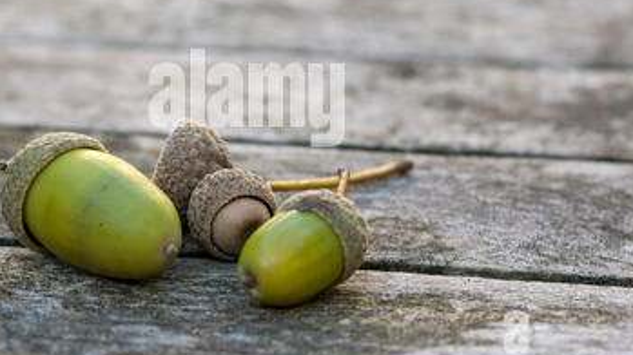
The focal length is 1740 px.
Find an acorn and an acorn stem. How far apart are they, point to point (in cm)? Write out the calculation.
Acorn: pixel (89, 209), depth ≈ 25.3 cm
Acorn stem: pixel (352, 178), depth ≈ 29.4 cm
Offset in the image plane ≈ 4.1 cm
Depth offset = 29.4 − 25.3 = 4.1 cm
Distance = √(offset in the image plane² + depth offset²) = √(4.1² + 4.1²) = 5.8 cm
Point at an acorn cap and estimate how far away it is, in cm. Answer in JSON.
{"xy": [28, 174], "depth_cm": 25.9}
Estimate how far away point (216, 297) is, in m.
0.252
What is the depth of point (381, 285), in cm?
25.8
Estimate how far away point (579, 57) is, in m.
0.387
